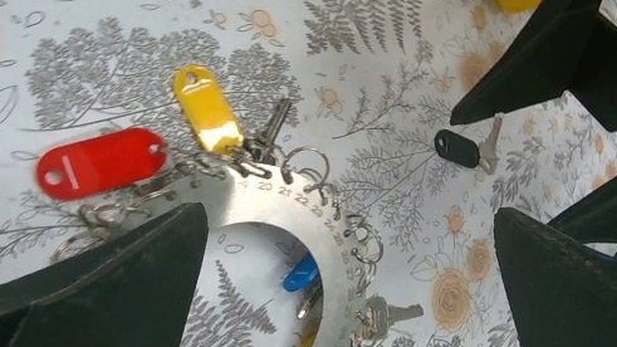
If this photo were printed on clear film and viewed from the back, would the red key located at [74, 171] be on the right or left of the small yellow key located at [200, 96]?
right
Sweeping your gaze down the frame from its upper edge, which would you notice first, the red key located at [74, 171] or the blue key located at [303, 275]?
the red key
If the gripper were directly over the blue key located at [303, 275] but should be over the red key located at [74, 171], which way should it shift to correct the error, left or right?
left
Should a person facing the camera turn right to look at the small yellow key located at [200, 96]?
yes
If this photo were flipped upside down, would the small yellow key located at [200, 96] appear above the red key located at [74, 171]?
no
